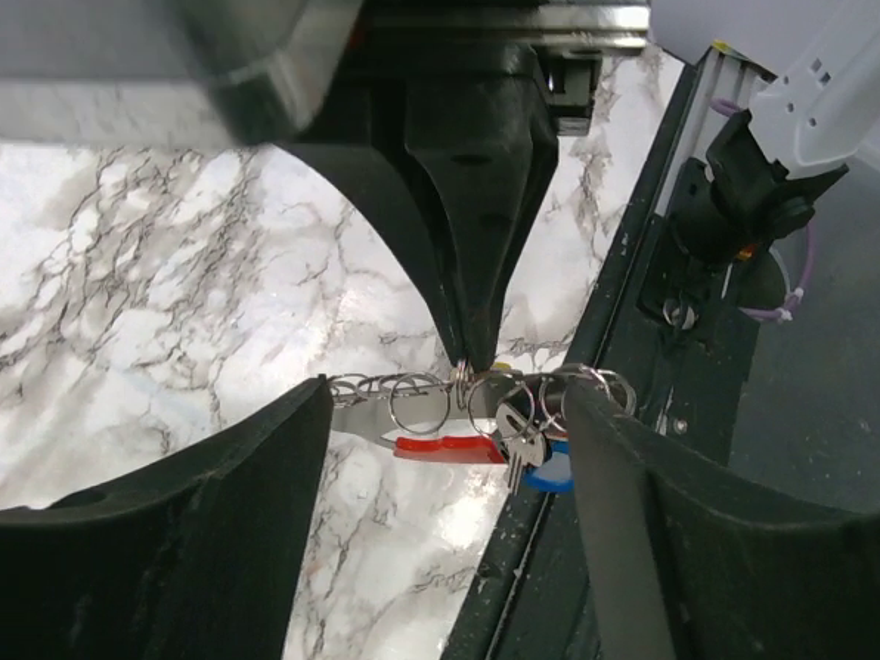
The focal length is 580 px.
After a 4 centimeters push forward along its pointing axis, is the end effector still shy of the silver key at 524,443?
No.

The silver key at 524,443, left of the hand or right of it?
Right.

